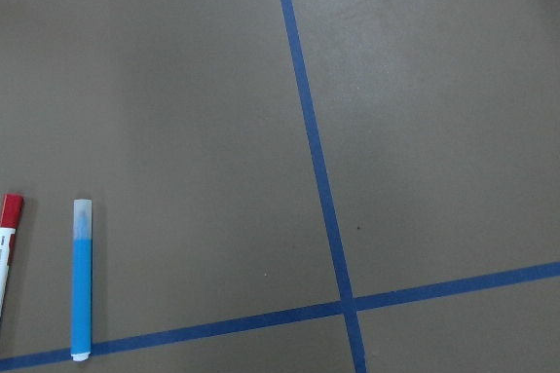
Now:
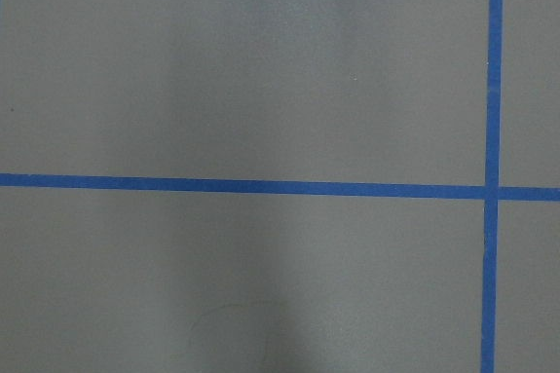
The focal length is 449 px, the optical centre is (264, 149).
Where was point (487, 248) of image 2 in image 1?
out of view
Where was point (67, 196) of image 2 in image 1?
[442, 306]
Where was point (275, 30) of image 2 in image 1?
out of view
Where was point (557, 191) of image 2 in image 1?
out of view
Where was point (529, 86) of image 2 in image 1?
out of view
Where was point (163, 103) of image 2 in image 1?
[513, 189]
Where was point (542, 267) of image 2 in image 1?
out of view
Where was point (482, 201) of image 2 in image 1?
out of view
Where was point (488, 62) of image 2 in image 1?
out of view
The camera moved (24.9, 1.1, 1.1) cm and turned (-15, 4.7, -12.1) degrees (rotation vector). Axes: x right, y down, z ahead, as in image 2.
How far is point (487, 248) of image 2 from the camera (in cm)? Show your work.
Same point in image 1: out of view, so can't triangulate
Depth ≈ 34.7 cm
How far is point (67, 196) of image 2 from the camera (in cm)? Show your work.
Same point in image 1: (442, 306)
Lens distortion: small
With the camera's turn undone = (442, 306) rotated by (15, -4.7, 12.1) degrees = (370, 208)
Disparity in x = 370 - 67 = 303 px
Pixels from centre = 370 - 264 = 106 px
Depth = (focal length · move right - pixels from centre · move ahead) / disparity = (449 · 24.9 - 106 · 1.1) / 303 = (11180.1 - 116.6) / 303 = 11063.5 / 303 = 36.5 cm
